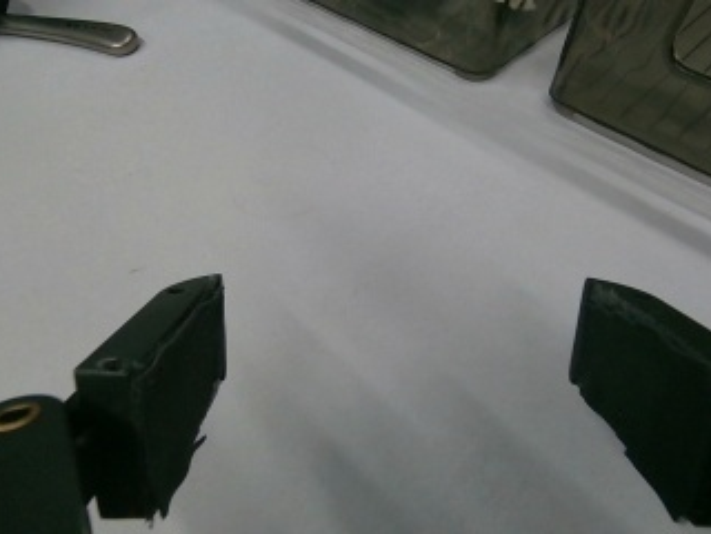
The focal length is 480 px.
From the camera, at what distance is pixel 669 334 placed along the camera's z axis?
0.237 feet

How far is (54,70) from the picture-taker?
23.1 centimetres

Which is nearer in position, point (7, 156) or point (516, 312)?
point (516, 312)

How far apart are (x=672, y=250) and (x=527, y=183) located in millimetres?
49

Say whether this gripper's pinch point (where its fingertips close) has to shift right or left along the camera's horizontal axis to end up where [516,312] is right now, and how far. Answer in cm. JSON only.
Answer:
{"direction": "right", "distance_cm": 3.9}

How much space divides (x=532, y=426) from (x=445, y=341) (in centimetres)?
3.1

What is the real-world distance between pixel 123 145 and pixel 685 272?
205mm

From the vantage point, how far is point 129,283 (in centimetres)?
15.3

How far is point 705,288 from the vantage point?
142mm

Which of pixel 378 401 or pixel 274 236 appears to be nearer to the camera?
pixel 378 401

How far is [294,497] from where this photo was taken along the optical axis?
114 millimetres

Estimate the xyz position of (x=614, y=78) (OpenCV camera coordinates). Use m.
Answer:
(0.090, -0.065, 0.168)

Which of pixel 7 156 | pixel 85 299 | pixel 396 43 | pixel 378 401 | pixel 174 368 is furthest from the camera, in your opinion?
pixel 396 43

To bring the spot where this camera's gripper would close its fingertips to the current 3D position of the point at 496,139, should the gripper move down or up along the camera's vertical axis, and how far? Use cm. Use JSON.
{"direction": "up", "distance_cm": 5.5}

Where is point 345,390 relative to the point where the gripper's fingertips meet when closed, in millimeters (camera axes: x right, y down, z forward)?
(-10, 26, 16)

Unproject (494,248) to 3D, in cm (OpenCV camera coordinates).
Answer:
(4.4, -0.6, 15.4)

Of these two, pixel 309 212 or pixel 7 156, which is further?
pixel 7 156

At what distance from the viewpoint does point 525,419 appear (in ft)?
0.400

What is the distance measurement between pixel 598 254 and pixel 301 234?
95mm

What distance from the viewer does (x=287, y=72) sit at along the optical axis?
218 mm

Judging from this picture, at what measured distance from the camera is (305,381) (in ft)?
0.428

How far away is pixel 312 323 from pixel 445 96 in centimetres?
11.7

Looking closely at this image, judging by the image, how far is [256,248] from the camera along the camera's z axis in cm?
15.9

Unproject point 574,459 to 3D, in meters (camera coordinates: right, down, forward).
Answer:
(0.052, 0.046, 0.116)

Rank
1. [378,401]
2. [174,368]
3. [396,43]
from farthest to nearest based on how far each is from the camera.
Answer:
[396,43], [378,401], [174,368]

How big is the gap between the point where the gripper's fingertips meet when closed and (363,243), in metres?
0.048

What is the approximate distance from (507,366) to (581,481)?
32mm
